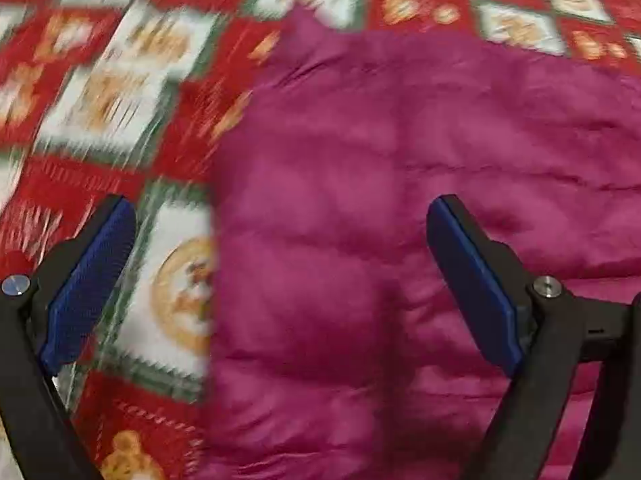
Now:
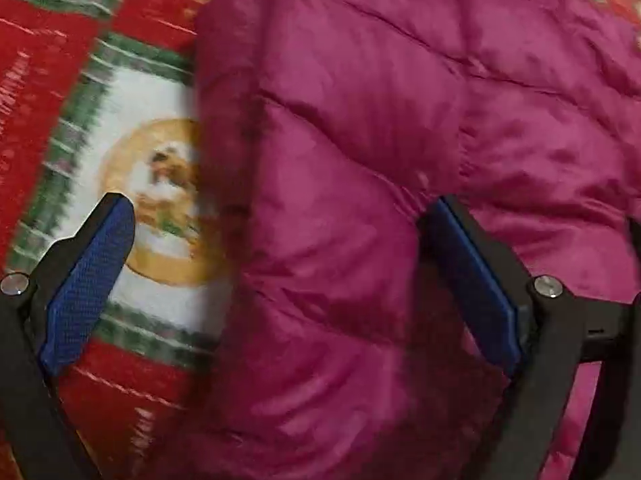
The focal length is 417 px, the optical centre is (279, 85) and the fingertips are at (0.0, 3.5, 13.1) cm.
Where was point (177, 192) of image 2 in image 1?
[209, 291]
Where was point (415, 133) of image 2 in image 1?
[354, 223]
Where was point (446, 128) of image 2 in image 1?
[381, 215]
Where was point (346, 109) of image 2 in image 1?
[293, 217]
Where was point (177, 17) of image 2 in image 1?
[199, 159]
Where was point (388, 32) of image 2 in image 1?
[331, 150]
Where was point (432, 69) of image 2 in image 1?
[372, 171]
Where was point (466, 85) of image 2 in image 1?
[401, 176]
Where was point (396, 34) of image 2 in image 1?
[339, 150]
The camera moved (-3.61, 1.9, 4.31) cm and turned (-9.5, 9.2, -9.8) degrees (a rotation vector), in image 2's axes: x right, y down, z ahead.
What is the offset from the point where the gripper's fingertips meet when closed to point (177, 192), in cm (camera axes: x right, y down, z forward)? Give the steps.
In image 1: (209, 291)
Lens distortion: too large to triangulate
Depth by eye ≈ 11.4 cm
Right of the camera ≈ -2.9 cm
Down from the camera ≈ 3.1 cm
Offset = (right, down, depth) - fingertips = (-2.9, 3.1, 11.4) - (0.0, 3.5, 13.1) = (-2.9, -0.4, -1.7) cm
Between the fingers? maybe
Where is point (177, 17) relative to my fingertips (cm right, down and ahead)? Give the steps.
In image 1: (199, 159)
Lens distortion: small
Without the rotation = (199, 159) rotated by (9.5, -9.2, 9.8) degrees = (122, 70)
Shift in x = 122 - 177 = -55 px
Pixels from centre = 122 - 279 = -157 px
Depth = (focal length · move right - pixels from centre · move ahead) / shift = (417 · (-3.61) - (-157) · 4.31) / (-55) = (-1505.37 - (-676.67)) / (-55) = -828.7 / (-55) = 15.1 cm
Right of the camera = (x - centre x) · depth / focal length = (177 - 279) · 15.1 / 417 = -3.7 cm
Down from the camera = (y - centre y) · depth / focal length = (17 - 85) · 15.1 / 417 = -2.5 cm
Offset = (right, down, depth) - fingertips = (-3.7, -2.5, 15.1) - (0.0, 3.5, 13.1) = (-3.7, -6.0, 2.0) cm
Between the fingers? no
